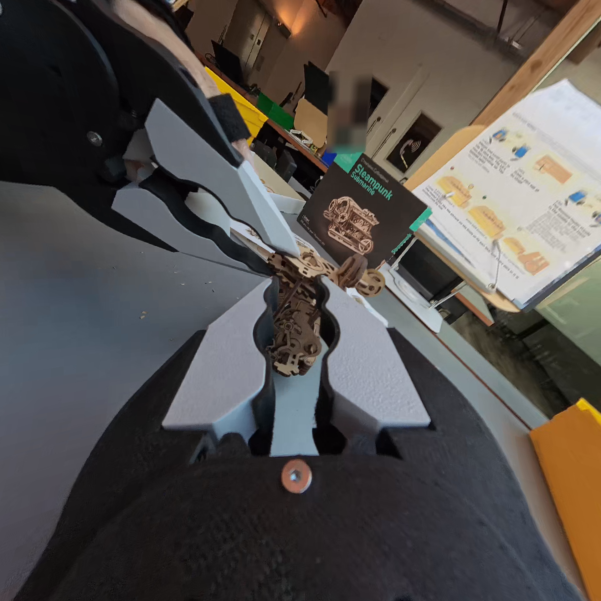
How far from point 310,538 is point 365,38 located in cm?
600.7

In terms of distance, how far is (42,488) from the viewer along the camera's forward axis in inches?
4.03

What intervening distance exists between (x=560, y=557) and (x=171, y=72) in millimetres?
518

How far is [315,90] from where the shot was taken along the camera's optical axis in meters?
1.888

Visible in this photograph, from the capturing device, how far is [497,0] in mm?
3160

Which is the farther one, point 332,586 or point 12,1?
point 12,1

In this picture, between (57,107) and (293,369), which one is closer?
(57,107)

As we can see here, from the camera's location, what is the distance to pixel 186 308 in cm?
20.7

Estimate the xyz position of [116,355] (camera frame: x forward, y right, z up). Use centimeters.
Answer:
(15.2, -11.1, -3.3)

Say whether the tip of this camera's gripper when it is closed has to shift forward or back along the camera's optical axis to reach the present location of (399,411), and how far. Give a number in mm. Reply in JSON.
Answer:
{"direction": "back", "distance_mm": 87}

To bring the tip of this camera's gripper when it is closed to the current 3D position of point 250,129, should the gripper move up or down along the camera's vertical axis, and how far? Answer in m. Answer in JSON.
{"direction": "up", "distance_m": 0.384}

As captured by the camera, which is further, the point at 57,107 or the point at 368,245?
the point at 368,245

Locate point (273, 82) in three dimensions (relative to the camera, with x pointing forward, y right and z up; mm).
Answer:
(4779, -513, 4132)

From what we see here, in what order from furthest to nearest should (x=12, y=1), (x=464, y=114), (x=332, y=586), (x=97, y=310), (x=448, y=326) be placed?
(x=464, y=114) → (x=448, y=326) → (x=97, y=310) → (x=12, y=1) → (x=332, y=586)

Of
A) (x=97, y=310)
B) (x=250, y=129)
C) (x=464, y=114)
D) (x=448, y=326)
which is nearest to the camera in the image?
(x=97, y=310)

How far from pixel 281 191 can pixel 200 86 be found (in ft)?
1.560

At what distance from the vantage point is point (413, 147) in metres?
4.109

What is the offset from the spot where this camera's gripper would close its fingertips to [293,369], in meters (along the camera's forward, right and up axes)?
(0.027, -0.003, -0.062)

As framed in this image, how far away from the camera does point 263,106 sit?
205.6 centimetres

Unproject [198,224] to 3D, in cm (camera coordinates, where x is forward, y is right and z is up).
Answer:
(15.4, -6.2, 4.6)

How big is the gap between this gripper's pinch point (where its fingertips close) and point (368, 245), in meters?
0.332

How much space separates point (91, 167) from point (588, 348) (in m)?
5.163

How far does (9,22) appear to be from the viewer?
0.091 m

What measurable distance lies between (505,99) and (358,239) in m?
2.768

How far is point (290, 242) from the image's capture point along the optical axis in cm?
15.9

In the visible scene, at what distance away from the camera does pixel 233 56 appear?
75.81 inches

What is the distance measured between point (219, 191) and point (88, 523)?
5.12 inches
